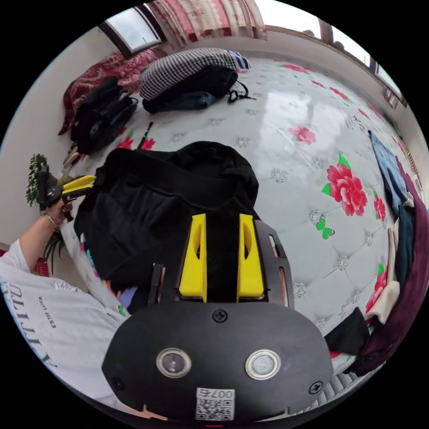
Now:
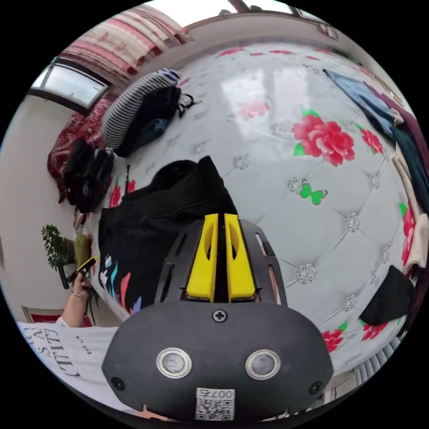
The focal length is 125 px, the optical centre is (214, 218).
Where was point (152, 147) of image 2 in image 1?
[187, 116]
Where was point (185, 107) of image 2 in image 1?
[238, 96]
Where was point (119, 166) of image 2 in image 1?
[140, 120]
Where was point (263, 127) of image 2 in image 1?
[306, 154]
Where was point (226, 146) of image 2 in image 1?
[270, 154]
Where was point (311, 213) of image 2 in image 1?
[318, 243]
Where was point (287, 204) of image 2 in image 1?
[304, 229]
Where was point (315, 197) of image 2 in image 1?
[325, 232]
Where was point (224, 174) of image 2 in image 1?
[260, 178]
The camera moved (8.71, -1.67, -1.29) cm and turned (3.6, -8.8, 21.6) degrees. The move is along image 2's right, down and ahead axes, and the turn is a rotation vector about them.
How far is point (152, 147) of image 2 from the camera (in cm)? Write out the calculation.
Match in image 1: (187, 116)
Lens distortion: too large to triangulate
Estimated depth: about 44.3 cm
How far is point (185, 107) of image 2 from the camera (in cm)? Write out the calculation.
Match in image 1: (238, 96)
Lens distortion: too large to triangulate
Estimated depth: about 40.0 cm
